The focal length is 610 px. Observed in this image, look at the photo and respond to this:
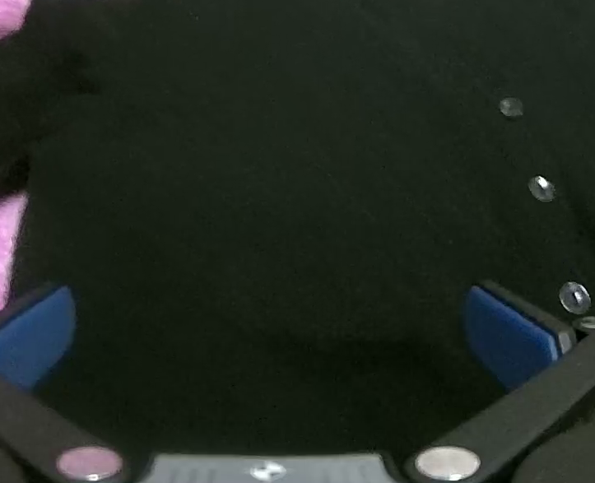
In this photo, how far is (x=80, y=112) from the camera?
0.886ft

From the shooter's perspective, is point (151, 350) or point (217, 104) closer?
point (151, 350)

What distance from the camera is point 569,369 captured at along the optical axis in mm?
83

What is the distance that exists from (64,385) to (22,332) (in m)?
0.105

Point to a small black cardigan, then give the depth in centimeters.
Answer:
[302, 142], 26.9 centimeters

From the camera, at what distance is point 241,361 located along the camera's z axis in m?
0.215

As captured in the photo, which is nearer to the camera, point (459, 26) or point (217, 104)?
point (217, 104)

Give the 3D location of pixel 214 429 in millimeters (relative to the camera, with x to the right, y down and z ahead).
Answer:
(-28, 65, 203)

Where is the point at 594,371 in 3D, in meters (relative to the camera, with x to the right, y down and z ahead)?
(0.044, 0.021, 0.082)

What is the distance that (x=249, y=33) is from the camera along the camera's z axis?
31.2 centimetres

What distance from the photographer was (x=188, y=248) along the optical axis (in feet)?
0.777

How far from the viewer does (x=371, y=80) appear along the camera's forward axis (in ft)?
0.958

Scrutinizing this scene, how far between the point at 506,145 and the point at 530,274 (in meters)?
0.069

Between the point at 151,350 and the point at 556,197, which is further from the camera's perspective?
the point at 556,197

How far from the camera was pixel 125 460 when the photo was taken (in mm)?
64

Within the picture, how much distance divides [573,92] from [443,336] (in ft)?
0.517

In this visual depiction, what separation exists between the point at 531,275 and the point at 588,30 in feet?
0.594

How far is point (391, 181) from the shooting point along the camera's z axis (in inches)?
10.10
